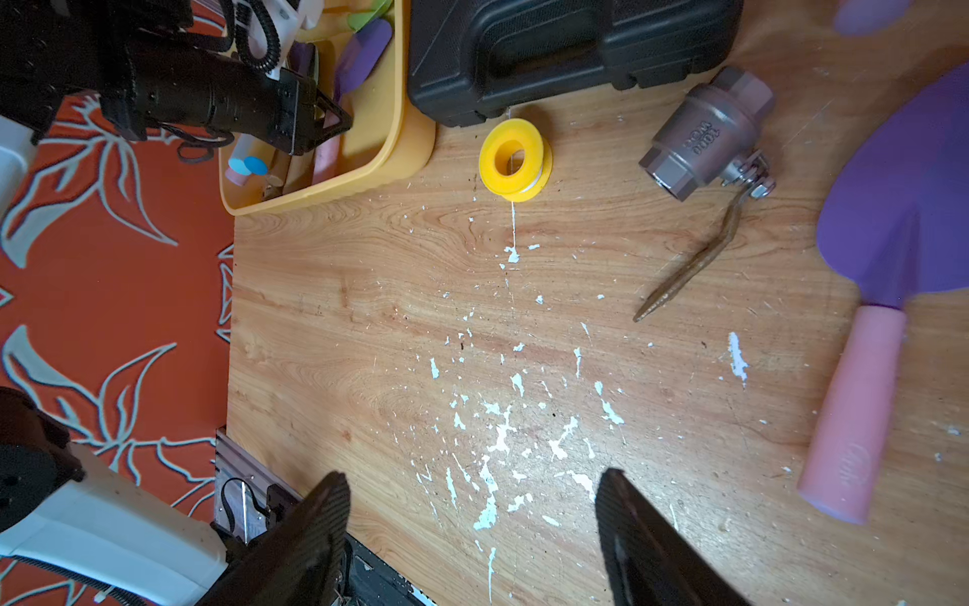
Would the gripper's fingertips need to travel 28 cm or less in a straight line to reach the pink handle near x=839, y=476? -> yes
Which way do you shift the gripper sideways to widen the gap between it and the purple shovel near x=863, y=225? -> left
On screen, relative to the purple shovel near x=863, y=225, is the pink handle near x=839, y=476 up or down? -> down
